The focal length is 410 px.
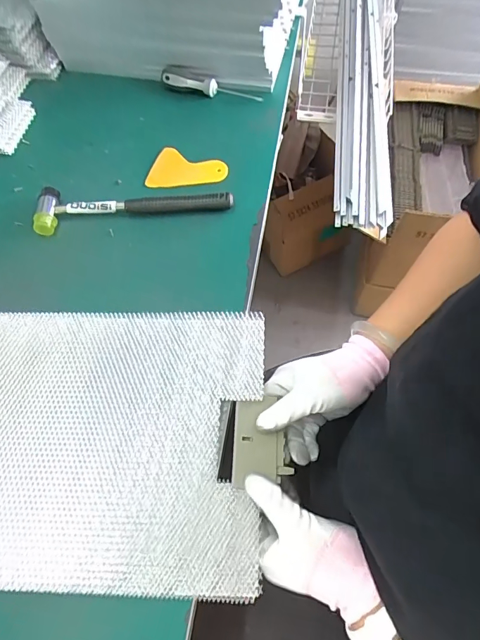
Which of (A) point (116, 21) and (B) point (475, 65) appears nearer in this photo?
(A) point (116, 21)

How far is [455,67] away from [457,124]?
52.3 centimetres

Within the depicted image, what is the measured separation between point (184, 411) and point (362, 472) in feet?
0.56

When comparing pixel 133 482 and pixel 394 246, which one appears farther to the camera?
pixel 394 246

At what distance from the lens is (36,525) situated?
0.36 meters

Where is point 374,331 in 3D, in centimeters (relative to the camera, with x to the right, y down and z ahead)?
(13.5, 1.2, 40.4)

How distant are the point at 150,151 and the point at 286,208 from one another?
630mm

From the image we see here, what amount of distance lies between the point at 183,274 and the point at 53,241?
16.6cm

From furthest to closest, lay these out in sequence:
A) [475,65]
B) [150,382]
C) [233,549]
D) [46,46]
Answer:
[475,65] > [46,46] > [150,382] > [233,549]

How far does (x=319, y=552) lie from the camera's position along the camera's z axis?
333 mm

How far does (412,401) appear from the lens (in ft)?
0.94

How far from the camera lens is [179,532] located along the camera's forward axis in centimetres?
35.9

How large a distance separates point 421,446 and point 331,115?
0.78m

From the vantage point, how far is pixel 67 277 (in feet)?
1.74

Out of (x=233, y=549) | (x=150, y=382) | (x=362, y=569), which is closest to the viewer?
(x=362, y=569)

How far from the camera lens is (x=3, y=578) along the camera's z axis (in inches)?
13.46

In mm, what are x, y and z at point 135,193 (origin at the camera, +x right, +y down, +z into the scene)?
(-139, -168, 542)

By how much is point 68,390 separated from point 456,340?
353 mm

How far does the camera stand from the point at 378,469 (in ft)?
1.03

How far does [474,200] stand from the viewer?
0.38 meters

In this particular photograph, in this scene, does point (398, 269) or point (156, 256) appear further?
point (398, 269)

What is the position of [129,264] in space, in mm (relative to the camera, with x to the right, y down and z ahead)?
(-144, -73, 531)

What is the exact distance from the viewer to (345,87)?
2.853 feet
